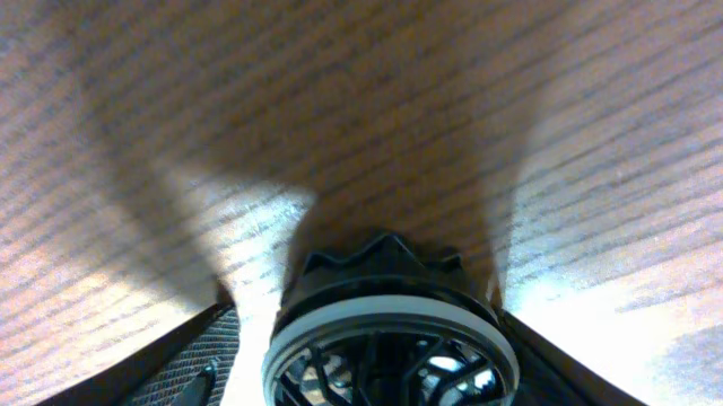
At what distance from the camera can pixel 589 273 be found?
87 mm

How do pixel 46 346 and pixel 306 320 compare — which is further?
pixel 46 346

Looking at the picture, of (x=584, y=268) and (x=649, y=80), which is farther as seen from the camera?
(x=584, y=268)

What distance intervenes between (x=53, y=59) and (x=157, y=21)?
0.02m

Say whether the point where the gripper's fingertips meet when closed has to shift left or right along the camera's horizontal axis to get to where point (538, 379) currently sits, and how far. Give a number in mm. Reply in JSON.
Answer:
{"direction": "right", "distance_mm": 34}

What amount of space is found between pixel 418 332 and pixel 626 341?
7.4cm

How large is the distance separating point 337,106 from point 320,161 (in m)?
0.01

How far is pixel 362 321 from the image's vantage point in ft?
0.21

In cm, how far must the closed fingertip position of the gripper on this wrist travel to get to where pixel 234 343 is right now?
3.2

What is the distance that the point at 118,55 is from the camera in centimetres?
6.3

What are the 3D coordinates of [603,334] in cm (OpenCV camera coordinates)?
(6.6, 3.6, 9.8)

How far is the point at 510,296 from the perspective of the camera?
0.298 feet

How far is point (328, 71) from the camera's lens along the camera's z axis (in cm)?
6.4

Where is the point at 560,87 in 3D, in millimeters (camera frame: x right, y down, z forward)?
(36, -20, 65)

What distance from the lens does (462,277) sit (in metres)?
0.08

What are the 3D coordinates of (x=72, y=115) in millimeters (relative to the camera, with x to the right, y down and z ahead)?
(-54, -16, 68)

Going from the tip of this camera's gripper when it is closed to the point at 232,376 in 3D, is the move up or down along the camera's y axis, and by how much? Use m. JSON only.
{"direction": "down", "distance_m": 0.018}

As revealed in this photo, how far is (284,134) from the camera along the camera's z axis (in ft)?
0.23

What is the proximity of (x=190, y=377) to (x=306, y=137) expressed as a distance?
54mm

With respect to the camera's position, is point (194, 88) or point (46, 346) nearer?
point (194, 88)

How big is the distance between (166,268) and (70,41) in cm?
5.1

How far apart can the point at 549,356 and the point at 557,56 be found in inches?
2.14

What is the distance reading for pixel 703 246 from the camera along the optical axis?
0.08 m

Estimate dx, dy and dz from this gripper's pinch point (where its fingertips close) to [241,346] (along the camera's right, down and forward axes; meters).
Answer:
(-0.033, 0.006, 0.008)

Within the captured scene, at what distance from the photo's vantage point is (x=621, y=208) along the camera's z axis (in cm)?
7.7
